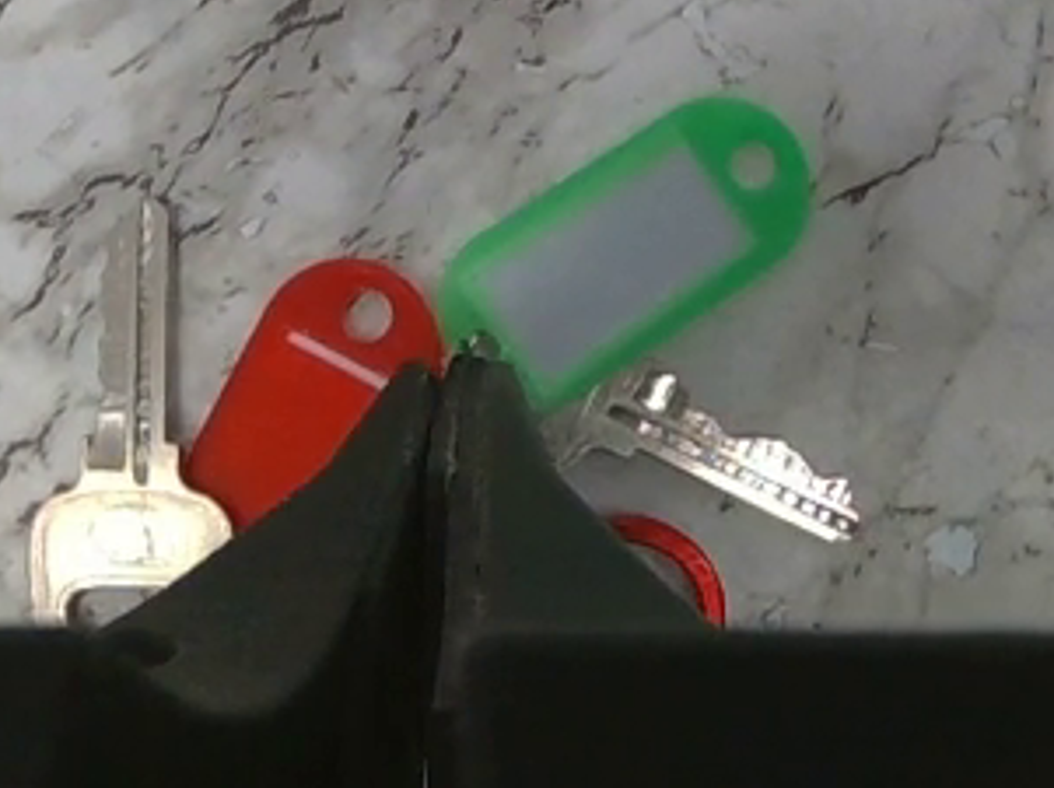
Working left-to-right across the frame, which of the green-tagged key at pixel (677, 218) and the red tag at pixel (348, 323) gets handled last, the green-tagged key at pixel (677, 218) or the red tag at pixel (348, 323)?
the green-tagged key

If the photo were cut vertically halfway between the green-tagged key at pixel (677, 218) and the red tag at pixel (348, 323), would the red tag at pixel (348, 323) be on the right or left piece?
left

